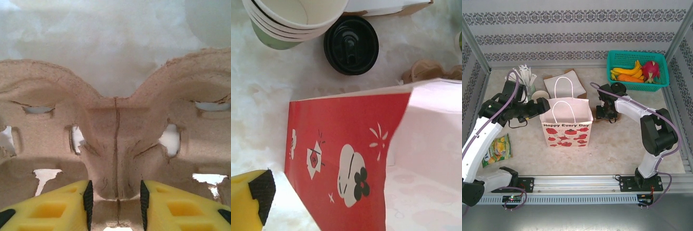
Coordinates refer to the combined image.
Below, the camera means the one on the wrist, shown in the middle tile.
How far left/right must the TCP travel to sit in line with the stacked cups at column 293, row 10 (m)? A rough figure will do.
The side offset from the fingertips to the stacked cups at column 293, row 10 works out to 0.10 metres to the left.
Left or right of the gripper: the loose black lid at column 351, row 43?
With respect to the fingers, the loose black lid at column 351, row 43 is located on the left.
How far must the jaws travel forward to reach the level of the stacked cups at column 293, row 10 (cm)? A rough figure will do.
Depth-wise, along the approach, the stacked cups at column 293, row 10 lies in front of the fingers by 21 centimetres.
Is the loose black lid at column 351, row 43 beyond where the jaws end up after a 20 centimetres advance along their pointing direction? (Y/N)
Y
